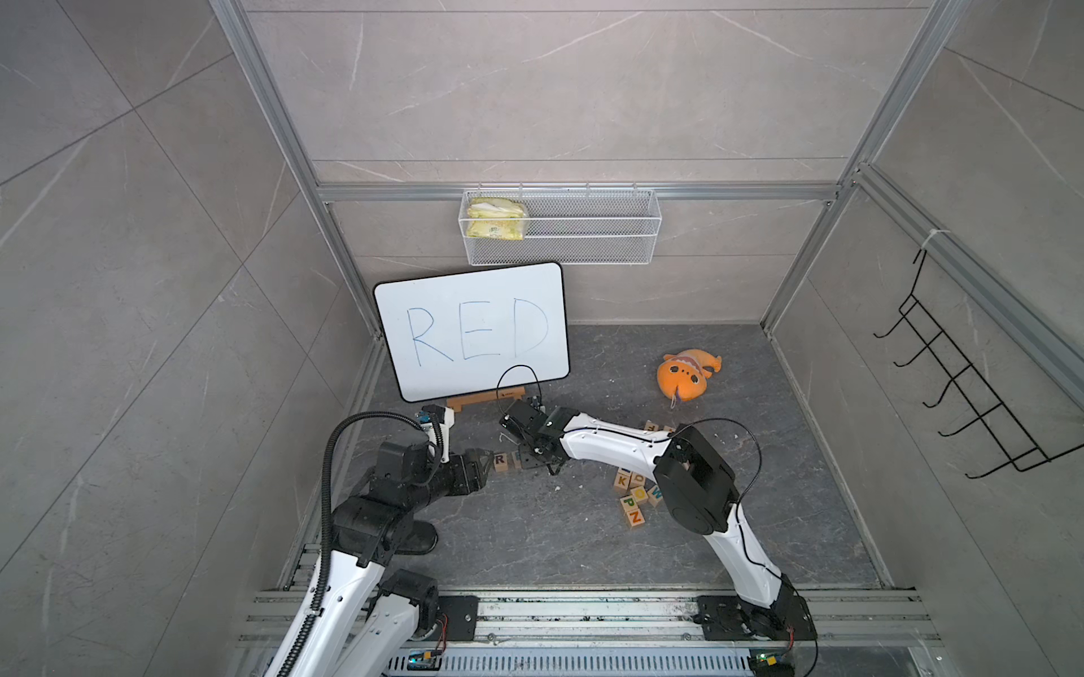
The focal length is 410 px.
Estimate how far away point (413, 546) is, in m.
0.805
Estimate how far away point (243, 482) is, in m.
0.748
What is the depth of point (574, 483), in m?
0.924
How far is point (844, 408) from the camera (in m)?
0.976
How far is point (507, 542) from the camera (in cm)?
84.4
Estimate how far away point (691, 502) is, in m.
0.531
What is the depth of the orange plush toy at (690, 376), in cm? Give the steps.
True size ≈ 13.0 cm
Edges: (687, 351), (694, 400)
Apparent size = sqrt((694 - 687)^2 + (400 - 351)^2) = 49 px
Depth = focal length * true size / apparent size = 410 * 13.0 / 49 = 108.8 cm
